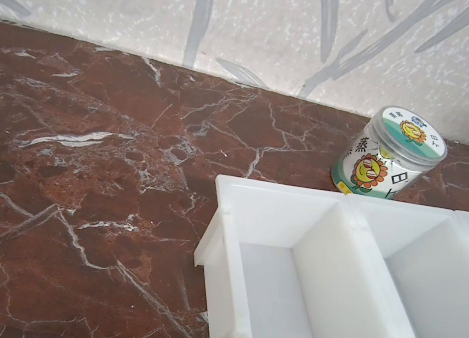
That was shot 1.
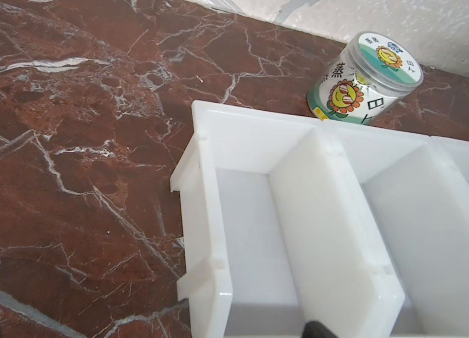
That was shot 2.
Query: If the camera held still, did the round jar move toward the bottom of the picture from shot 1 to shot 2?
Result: no
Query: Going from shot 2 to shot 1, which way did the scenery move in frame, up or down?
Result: down
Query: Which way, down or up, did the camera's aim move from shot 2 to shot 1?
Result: up
